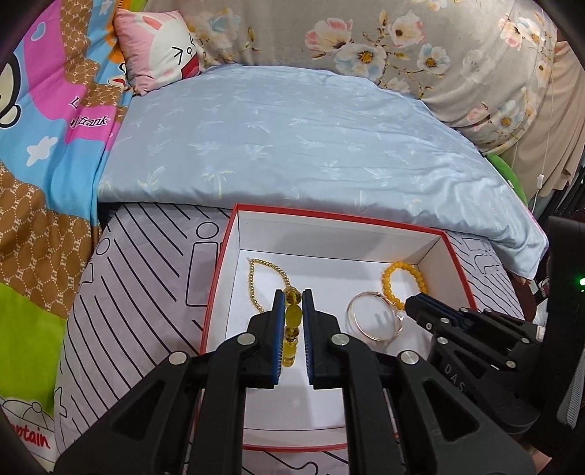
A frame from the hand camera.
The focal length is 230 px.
From where the picture was taken, point x=382, y=95 is about 705 millimeters away.
Between point x=291, y=170 and point x=363, y=146, the object deeper in the scene is point x=363, y=146.
Of the pair point x=274, y=177 and point x=353, y=243, the one farther out is point x=274, y=177.
Of the two, point x=285, y=179 and point x=276, y=80, the one nearest the camera is point x=285, y=179.
